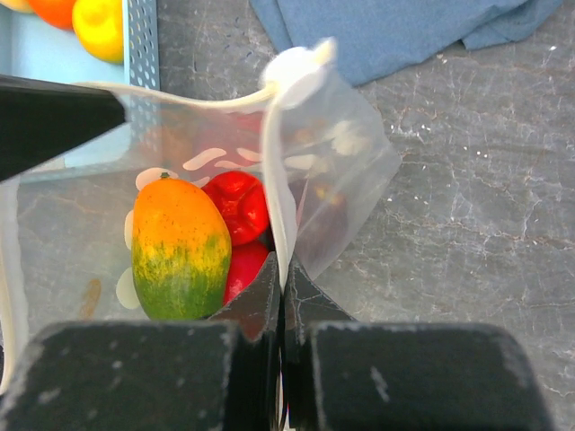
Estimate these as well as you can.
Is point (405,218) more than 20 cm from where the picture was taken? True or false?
true
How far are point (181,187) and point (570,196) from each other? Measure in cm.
36.0 cm
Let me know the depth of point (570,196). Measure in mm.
337 mm
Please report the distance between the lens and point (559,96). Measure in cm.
34.7 cm
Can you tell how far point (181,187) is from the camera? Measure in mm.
222 mm
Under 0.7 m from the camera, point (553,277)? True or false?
true
